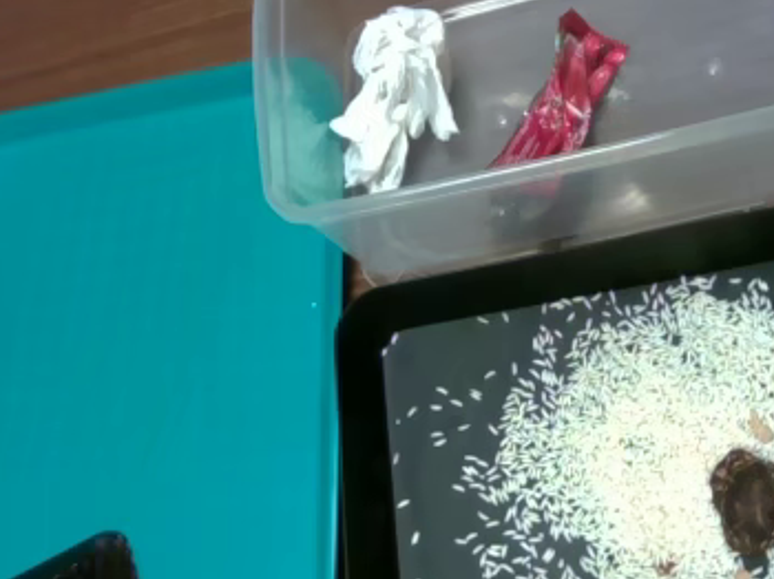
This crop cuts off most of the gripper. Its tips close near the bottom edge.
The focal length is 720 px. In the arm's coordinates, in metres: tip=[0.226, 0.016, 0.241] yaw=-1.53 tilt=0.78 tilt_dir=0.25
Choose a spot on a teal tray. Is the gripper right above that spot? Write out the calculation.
Teal tray: pixel (102, 392)
Going straight down, the gripper lands at: (590, 560)
Error right in the image ≈ -0.276 m
Error up in the image ≈ 0.089 m
Image right, in the arm's axes = (cos(yaw), sin(yaw)) = (cos(-1.53), sin(-1.53)) = (0.041, -0.999)
Image up, in the arm's axes = (-sin(yaw), cos(yaw)) = (0.999, 0.041)
Move = error right · image right + error up · image up = -0.276 · (0.041, -0.999) + 0.089 · (0.999, 0.041) = (0.078, 0.279) m
New position = tip + move = (0.226, 0.016) + (0.078, 0.279) = (0.304, 0.295) m
Length of the move = √(0.078² + 0.279²) = 0.290 m
Lined up (within 0.02 m)? 0.290 ≥ 0.02, so no
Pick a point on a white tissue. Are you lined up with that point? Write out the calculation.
White tissue: pixel (399, 58)
Going straight down, the gripper lands at: (590, 560)
Error right in the image ≈ -0.087 m
Error up in the image ≈ 0.252 m
Image right, in the arm's axes = (cos(yaw), sin(yaw)) = (cos(-1.53), sin(-1.53)) = (0.041, -0.999)
Image up, in the arm's axes = (-sin(yaw), cos(yaw)) = (0.999, 0.041)
Move = error right · image right + error up · image up = -0.087 · (0.041, -0.999) + 0.252 · (0.999, 0.041) = (0.248, 0.097) m
New position = tip + move = (0.226, 0.016) + (0.248, 0.097) = (0.474, 0.113) m
Length of the move = √(0.248² + 0.097²) = 0.266 m
Lined up (within 0.02 m)? 0.266 ≥ 0.02, so no
